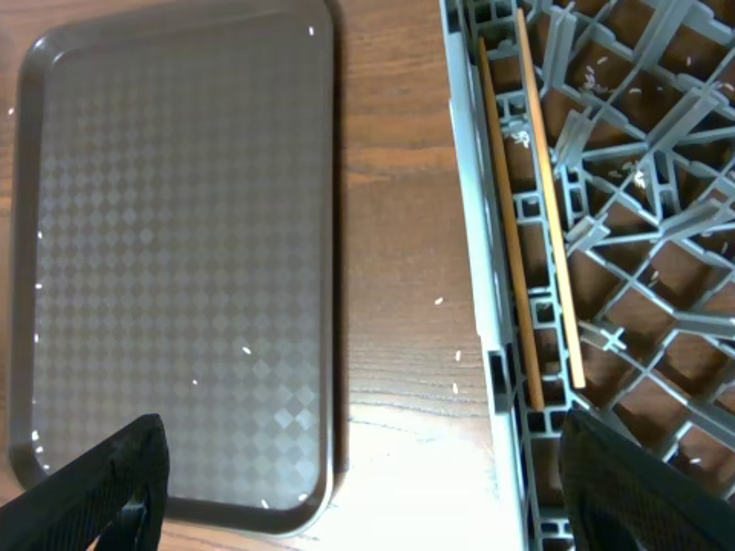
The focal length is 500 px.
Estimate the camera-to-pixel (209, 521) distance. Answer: About 37.8 cm.
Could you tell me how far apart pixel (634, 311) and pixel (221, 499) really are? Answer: About 32.4 cm.
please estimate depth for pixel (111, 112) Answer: About 42.8 cm.
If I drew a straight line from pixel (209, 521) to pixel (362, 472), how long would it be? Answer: About 12.9 cm.
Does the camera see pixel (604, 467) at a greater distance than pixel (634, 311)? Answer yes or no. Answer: No.
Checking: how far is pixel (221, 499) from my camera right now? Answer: About 38.1 cm.
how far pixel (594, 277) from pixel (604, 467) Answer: About 24.9 cm.
